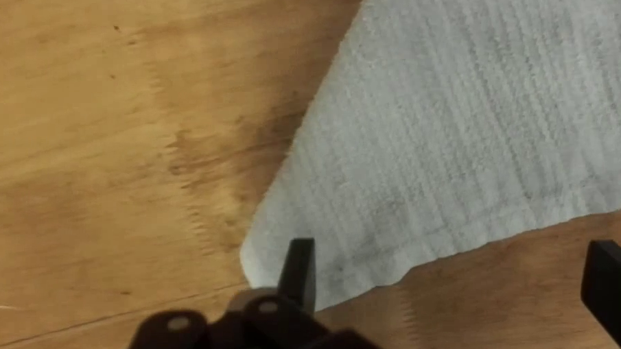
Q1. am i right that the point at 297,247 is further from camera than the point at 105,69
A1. No

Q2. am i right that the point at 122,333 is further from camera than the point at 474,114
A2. Yes

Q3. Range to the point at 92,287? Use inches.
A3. 9.3 in

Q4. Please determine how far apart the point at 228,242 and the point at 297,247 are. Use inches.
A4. 3.5 in

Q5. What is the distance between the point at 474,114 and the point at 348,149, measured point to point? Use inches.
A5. 2.2 in

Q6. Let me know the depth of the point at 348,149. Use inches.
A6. 8.2 in

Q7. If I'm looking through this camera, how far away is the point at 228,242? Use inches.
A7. 9.0 in

